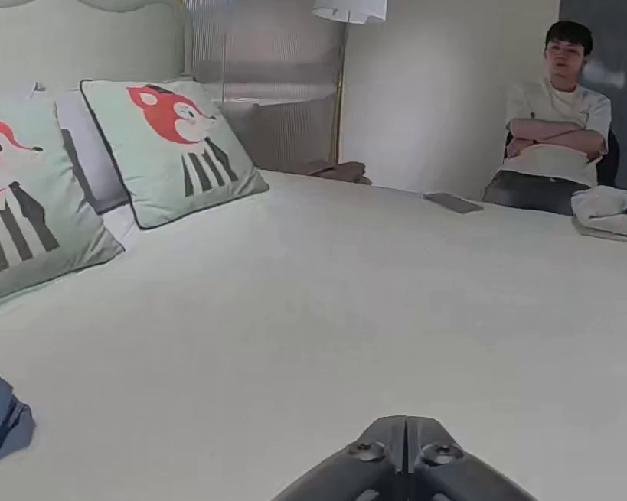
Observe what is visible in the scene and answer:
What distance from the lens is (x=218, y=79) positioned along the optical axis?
1.780m

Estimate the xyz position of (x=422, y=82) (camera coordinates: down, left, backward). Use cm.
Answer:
(-104.5, -64.5, -249.2)

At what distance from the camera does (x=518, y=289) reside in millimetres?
631

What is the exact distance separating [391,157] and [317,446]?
8.350 feet

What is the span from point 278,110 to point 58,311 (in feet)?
6.014

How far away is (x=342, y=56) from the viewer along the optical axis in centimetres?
268.0

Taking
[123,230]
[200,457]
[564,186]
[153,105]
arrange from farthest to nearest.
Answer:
[564,186] > [153,105] > [123,230] > [200,457]

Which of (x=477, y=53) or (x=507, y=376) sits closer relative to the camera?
(x=507, y=376)

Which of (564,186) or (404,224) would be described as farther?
(564,186)

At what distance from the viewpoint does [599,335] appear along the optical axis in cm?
48.6

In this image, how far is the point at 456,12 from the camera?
2270 mm

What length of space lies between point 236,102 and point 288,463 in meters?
1.824

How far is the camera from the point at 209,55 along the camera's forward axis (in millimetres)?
1685

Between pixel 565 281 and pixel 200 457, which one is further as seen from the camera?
pixel 565 281

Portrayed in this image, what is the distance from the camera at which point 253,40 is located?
6.238 feet

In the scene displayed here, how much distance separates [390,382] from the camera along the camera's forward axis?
0.442 m

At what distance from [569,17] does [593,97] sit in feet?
3.331

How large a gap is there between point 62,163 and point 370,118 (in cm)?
225.9

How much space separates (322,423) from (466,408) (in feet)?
0.463

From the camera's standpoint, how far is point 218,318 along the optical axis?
57.4 centimetres

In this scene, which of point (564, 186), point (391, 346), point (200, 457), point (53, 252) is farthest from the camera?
point (564, 186)

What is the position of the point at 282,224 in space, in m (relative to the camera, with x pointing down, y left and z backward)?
(-0.055, 0.068, -0.937)

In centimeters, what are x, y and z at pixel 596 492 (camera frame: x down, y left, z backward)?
(20.8, -22.1, -27.0)
